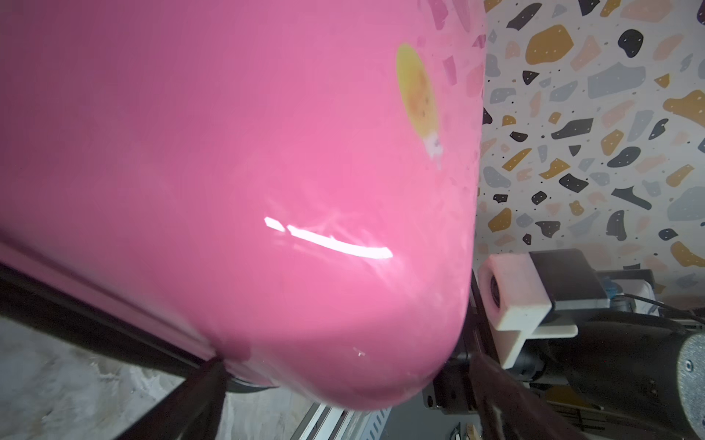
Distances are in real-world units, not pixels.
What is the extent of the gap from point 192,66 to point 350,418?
38.8cm

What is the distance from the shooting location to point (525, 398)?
0.227 ft

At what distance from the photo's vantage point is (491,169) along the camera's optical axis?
0.560 meters

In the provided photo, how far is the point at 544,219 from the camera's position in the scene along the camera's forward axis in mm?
564

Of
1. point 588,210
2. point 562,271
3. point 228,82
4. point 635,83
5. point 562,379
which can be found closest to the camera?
point 228,82

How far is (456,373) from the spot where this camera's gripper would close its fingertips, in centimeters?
13.7

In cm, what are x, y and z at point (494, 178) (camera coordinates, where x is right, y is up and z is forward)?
(33.5, 10.9, 56.6)

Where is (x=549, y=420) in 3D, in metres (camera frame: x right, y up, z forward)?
(0.051, -0.046, 0.062)

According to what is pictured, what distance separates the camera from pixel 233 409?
0.736 feet

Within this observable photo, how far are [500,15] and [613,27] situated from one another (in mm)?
170

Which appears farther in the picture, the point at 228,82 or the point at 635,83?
the point at 635,83

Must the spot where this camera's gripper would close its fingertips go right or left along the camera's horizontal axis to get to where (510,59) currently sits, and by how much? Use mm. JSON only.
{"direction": "right", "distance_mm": 304}

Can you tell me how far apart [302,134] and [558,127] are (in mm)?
623

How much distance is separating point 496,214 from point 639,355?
1.636 ft

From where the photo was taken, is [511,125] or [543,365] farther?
[511,125]

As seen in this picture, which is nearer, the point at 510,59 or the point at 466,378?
the point at 466,378

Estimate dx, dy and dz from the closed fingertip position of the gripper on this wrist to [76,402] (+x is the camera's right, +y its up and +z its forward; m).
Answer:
(-0.174, -0.053, 0.061)

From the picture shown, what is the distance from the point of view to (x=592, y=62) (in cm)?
42.6

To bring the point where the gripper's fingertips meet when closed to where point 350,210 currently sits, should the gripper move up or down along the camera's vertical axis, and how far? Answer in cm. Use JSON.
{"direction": "up", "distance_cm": 5.4}

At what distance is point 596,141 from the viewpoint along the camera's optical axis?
1.531 feet

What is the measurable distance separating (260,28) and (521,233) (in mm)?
709

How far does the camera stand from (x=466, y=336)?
0.179 metres

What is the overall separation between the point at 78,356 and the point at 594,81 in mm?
742

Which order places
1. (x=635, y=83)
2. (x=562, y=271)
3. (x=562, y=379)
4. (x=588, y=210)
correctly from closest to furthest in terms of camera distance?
(x=562, y=271) < (x=562, y=379) < (x=635, y=83) < (x=588, y=210)

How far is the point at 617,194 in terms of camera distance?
48.9cm

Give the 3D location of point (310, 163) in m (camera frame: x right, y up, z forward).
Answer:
(-0.008, 0.013, 0.053)

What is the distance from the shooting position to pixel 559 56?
17.21 inches
